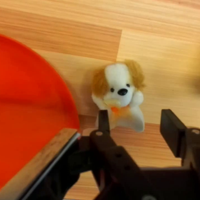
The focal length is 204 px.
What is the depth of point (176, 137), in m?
0.14
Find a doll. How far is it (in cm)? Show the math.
Pixel: (117, 83)
Endpoints: (117, 62), (117, 125)
Size in pixels = 125 - 62 = 63 px
Real size ≈ 6.1 cm
Depth = focal length · real size / size in pixels = 204 · 6.1 / 63 = 19.8 cm
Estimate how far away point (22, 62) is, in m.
0.19
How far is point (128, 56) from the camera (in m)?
0.20
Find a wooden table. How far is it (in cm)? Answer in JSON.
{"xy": [169, 30], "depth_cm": 19.9}
